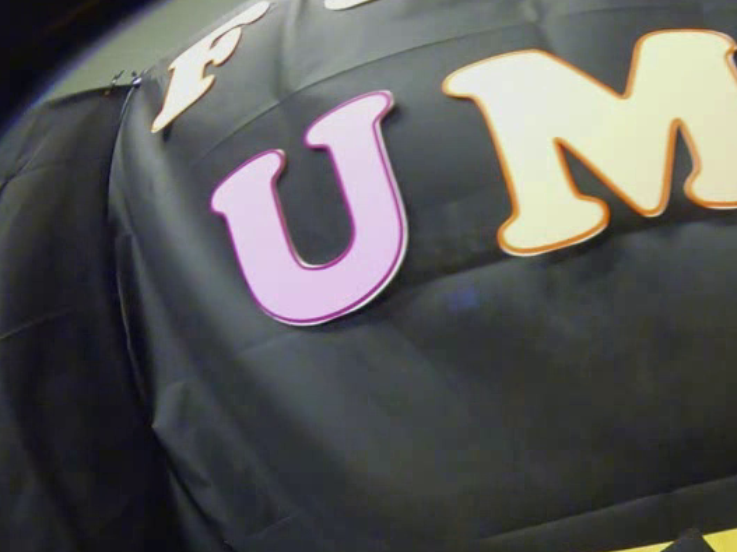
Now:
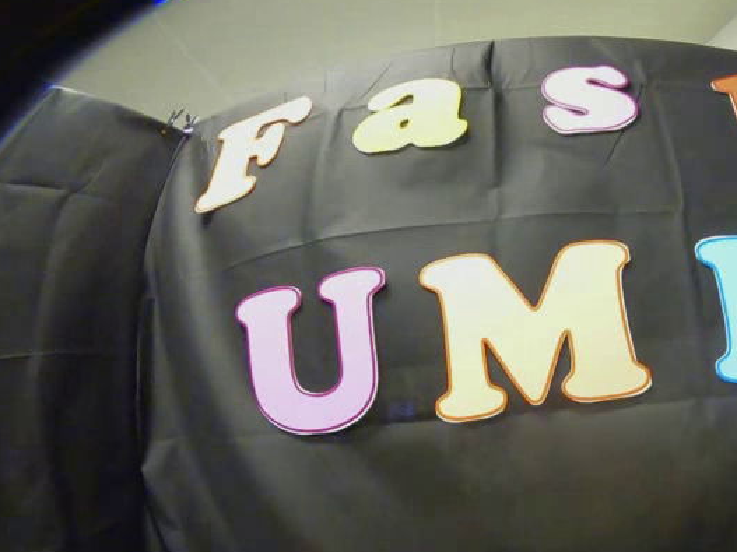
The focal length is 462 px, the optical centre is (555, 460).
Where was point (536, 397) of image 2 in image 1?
[651, 206]
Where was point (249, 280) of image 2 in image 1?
[221, 165]
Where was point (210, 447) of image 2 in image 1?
[215, 373]
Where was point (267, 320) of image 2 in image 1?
[248, 197]
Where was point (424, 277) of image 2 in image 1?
[450, 85]
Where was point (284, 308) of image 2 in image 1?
[265, 175]
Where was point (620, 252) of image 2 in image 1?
[721, 40]
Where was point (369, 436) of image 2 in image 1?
[410, 303]
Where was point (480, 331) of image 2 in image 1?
[549, 131]
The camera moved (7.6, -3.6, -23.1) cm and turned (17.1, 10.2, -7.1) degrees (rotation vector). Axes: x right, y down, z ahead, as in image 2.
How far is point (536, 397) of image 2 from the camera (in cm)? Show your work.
Match in image 1: (651, 206)
Lens distortion: too large to triangulate
Depth by eye ≈ 72.9 cm
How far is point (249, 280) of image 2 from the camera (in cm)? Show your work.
Match in image 1: (221, 165)
Lens distortion: too large to triangulate
Depth by eye ≈ 65.6 cm
